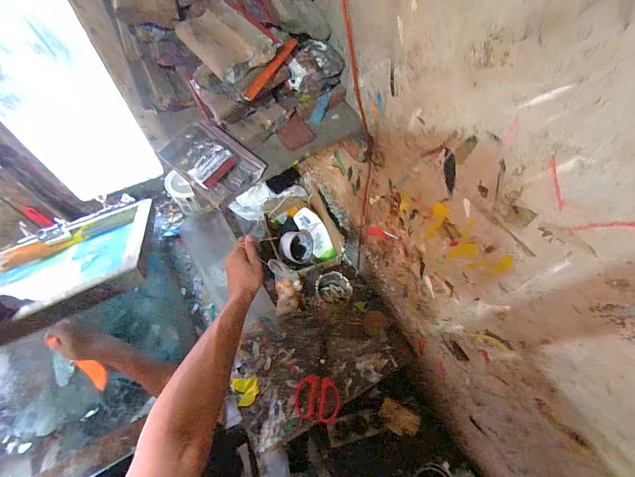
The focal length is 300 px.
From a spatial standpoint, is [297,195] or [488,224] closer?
[488,224]

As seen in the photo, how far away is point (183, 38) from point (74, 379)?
749 mm

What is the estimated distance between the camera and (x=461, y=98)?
325mm

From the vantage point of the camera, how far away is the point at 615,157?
9.12 inches

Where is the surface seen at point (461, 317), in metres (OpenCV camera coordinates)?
(0.238, 0.130, 0.494)

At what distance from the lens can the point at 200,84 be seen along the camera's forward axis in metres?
0.439

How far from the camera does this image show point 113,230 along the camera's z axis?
2.635 ft

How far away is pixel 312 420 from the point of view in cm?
61.9

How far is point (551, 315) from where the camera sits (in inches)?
13.46

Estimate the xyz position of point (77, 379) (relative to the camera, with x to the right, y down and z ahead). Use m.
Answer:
(-0.546, 0.320, 0.683)

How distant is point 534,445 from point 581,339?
0.882 ft

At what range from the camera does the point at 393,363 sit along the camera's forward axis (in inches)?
27.74

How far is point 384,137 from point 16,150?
37.66 inches

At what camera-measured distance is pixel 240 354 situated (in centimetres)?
70.1

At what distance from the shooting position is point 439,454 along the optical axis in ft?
2.232

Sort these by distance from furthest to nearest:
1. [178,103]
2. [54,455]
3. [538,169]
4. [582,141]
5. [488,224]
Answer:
[54,455], [178,103], [488,224], [538,169], [582,141]

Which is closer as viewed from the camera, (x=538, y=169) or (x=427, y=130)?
(x=538, y=169)

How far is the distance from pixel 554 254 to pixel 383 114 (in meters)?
0.287

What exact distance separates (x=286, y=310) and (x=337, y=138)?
1.383 ft

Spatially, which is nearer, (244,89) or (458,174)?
(458,174)

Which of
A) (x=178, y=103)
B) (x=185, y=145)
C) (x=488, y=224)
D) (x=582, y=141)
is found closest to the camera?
(x=582, y=141)

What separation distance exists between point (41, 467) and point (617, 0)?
1041 mm

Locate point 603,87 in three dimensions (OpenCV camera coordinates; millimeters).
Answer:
(209, -111, 220)
